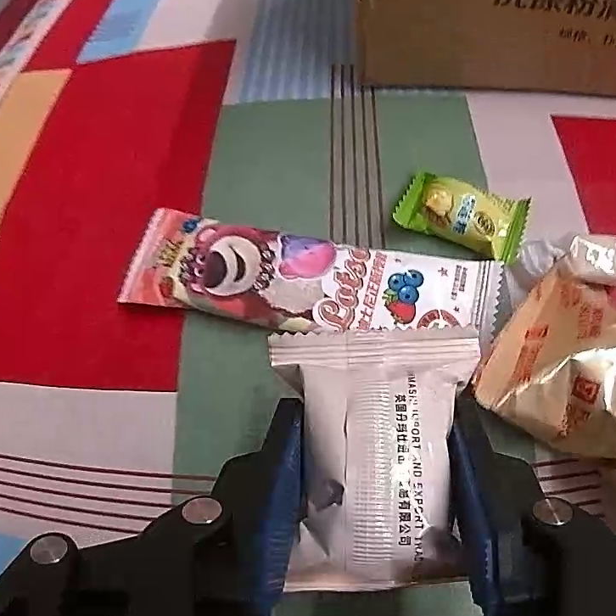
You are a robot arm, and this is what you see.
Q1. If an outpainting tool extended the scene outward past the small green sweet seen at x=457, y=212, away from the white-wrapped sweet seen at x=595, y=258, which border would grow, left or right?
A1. left

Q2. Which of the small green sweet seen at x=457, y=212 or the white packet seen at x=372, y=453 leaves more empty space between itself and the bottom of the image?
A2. the small green sweet

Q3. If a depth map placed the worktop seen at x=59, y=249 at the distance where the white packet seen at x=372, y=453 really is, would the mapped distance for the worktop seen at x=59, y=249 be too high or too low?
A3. too low

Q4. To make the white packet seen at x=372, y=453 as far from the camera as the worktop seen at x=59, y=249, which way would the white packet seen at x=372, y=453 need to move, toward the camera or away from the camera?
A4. away from the camera

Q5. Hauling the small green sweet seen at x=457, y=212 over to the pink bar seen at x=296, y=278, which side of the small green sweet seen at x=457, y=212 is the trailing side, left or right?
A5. right

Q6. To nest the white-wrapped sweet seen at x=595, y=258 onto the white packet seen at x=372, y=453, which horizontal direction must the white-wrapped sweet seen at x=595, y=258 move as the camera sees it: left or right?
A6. left

